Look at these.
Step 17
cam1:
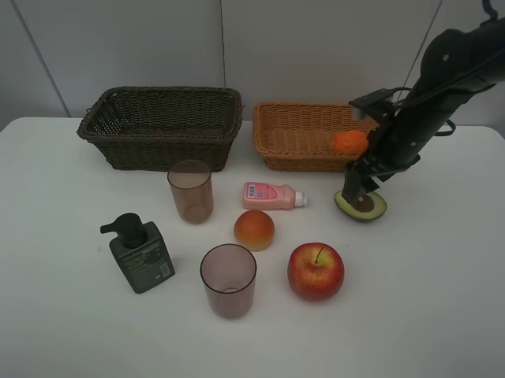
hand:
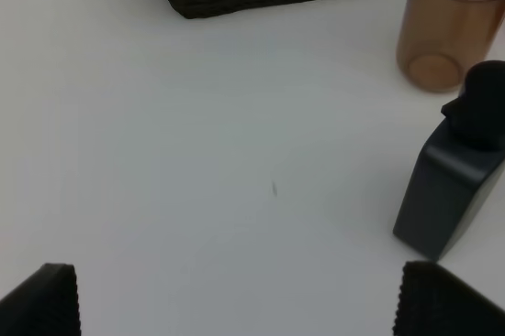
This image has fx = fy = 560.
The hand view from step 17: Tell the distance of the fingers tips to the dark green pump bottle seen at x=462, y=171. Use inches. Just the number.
7.6
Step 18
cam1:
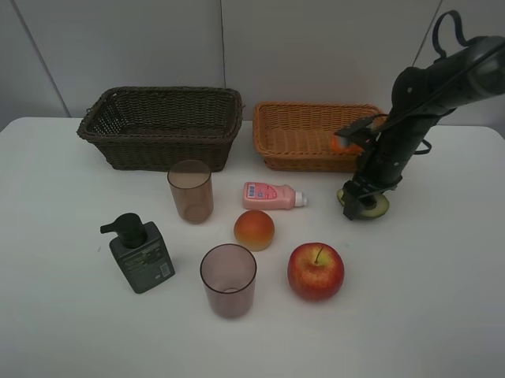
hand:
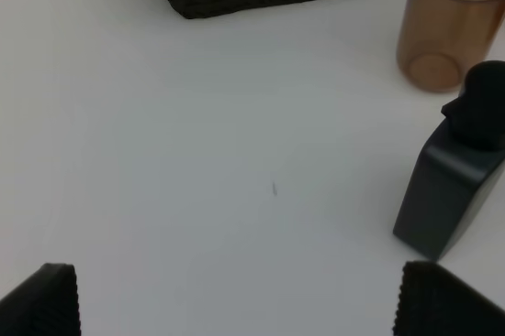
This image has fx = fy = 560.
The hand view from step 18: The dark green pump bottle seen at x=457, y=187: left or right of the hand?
right
